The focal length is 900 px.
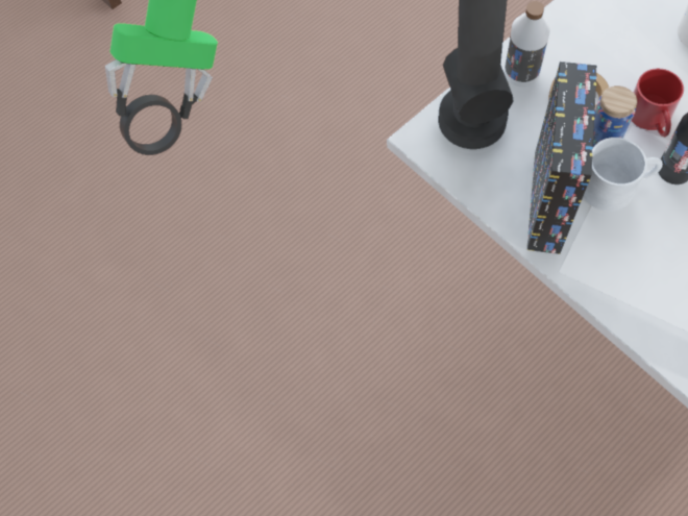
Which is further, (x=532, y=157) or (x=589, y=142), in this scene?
(x=532, y=157)

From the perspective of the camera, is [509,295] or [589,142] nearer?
[589,142]

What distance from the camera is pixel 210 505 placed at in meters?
2.037

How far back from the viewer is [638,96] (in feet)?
5.057

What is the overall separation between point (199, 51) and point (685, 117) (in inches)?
30.14

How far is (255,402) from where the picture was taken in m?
2.131

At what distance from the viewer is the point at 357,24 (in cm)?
259.1

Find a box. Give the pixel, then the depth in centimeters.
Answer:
(562, 157), 127.5 centimeters

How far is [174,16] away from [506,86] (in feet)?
1.780

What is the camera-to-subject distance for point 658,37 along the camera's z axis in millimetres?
1675

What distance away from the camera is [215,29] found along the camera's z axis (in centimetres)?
260.6

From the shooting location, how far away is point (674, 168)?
59.08 inches

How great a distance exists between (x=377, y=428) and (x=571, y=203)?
92.7cm

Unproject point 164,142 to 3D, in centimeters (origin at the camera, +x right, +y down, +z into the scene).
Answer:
(-28.4, -18.3, 142.3)

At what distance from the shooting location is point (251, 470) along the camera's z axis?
6.775 ft

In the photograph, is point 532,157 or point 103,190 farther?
point 103,190

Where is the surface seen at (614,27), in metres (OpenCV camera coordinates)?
(0.510, -0.434, 1.689)

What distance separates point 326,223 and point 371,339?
1.102 ft
